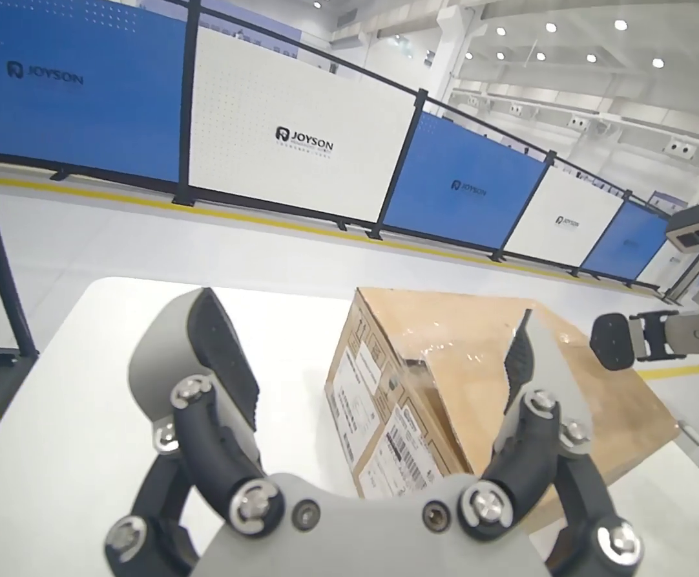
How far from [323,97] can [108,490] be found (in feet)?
7.707

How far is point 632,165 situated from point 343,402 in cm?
640.2

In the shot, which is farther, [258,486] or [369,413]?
[369,413]

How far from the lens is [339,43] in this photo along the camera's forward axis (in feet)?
20.141

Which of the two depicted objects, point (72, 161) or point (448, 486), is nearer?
point (448, 486)

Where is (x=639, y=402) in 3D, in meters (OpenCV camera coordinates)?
(0.312, 0.123, 0.294)

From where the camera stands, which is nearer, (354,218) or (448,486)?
(448,486)

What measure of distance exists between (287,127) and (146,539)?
2.419 meters

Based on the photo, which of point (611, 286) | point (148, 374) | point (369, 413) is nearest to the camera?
point (148, 374)

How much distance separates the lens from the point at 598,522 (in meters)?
0.059

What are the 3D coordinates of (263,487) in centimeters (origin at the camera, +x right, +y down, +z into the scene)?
(-1.8, 4.1, 6.2)

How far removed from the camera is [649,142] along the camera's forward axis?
4.263 m

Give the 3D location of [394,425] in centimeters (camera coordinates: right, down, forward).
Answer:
(3.8, 11.7, 25.5)

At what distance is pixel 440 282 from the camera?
2.449 meters

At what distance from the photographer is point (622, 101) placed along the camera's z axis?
4.528 m

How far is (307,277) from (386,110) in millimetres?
1370

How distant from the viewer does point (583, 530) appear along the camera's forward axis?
6.0 centimetres

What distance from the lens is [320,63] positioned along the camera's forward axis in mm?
2084

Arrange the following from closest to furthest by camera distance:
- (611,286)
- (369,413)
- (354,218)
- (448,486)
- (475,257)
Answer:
(448,486)
(369,413)
(354,218)
(475,257)
(611,286)

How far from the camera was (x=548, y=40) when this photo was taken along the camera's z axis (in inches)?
191.87

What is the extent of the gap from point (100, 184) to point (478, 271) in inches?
120.78

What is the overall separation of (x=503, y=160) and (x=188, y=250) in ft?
8.637

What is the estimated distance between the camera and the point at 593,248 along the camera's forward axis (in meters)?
3.599
